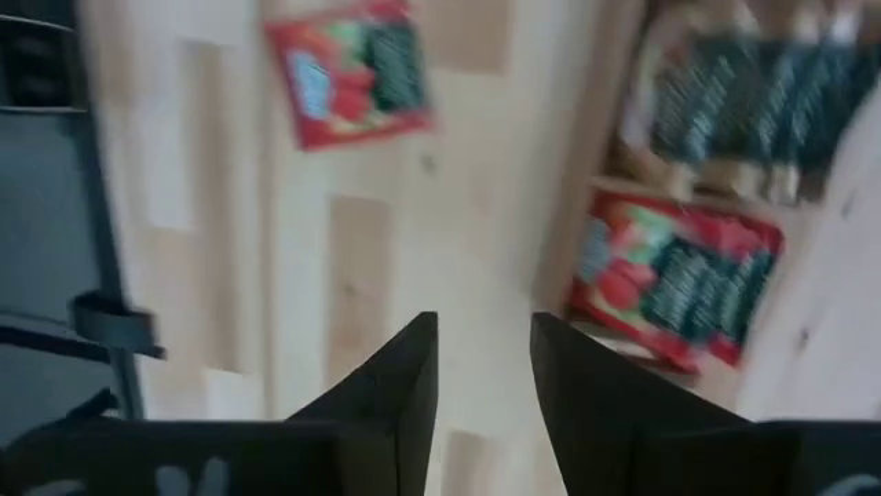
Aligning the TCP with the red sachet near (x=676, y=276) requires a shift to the right.
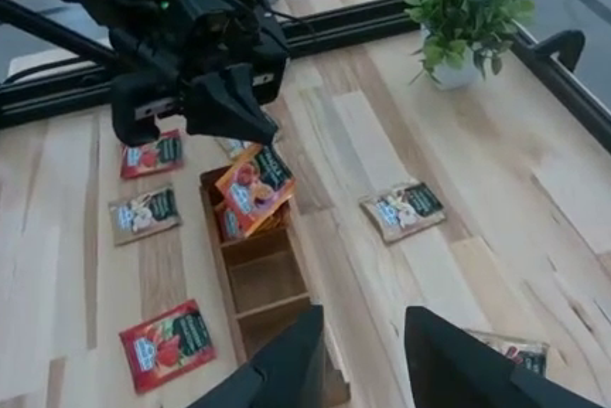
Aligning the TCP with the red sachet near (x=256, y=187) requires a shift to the left.
